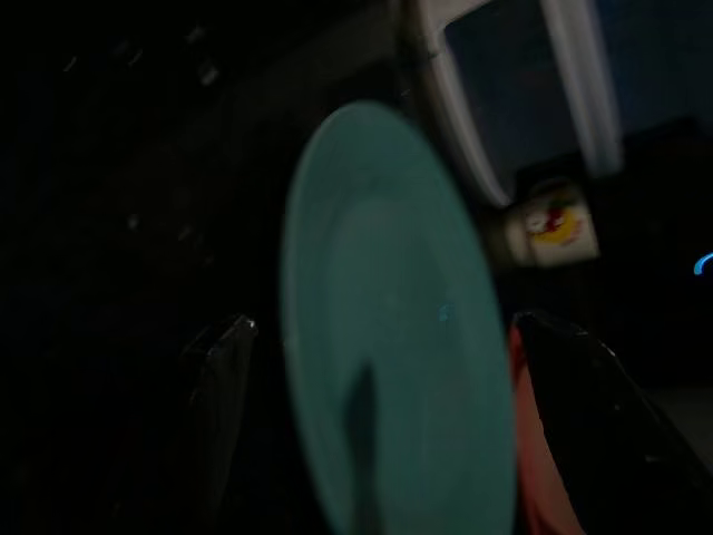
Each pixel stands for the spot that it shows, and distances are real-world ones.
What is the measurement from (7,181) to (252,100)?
0.291 feet

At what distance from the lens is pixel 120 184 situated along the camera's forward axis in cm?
11.4

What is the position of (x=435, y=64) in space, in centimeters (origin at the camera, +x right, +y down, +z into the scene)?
(5.9, -16.3, 36.3)

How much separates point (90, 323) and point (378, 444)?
0.12m

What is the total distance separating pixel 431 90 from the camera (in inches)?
14.56

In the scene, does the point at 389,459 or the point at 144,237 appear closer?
the point at 144,237

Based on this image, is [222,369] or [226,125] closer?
[222,369]

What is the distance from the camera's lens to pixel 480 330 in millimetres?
292

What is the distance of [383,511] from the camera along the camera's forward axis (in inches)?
6.49

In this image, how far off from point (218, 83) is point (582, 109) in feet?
0.96

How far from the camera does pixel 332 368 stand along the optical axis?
16.0 cm

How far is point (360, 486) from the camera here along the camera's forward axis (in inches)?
6.12

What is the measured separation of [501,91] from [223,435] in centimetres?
38.4

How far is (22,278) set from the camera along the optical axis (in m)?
0.09

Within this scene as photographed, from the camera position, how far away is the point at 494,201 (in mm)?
432

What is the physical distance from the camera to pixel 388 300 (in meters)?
0.21

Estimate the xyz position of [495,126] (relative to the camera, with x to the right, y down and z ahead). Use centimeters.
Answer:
(12.3, -13.0, 41.9)

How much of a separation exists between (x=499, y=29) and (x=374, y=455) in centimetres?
33.2

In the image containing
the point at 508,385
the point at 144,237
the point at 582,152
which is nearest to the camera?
the point at 144,237

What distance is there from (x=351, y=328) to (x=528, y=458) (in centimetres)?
18.7

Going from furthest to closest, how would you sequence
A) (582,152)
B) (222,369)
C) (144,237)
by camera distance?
(582,152) → (144,237) → (222,369)

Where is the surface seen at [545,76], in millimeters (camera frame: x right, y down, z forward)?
(149, -155, 368)

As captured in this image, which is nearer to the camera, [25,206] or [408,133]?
[25,206]
